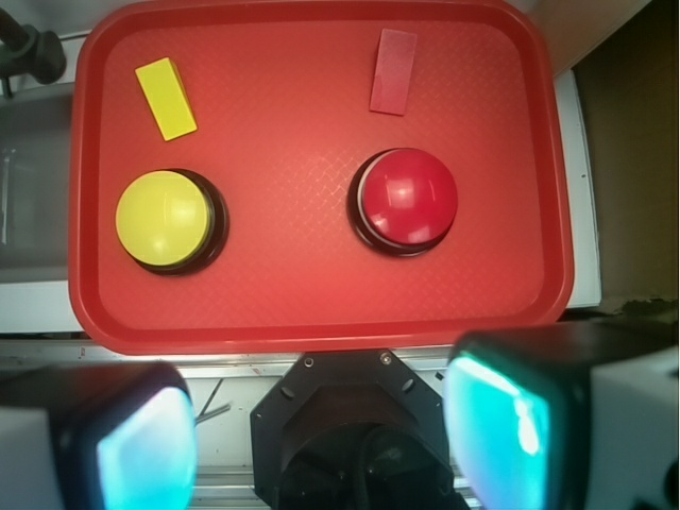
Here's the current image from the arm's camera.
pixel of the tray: (319, 318)
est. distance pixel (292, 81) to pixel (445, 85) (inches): 5.4
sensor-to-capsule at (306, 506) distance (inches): Not in the image
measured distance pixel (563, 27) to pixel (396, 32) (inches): 5.9
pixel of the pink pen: Not in the image
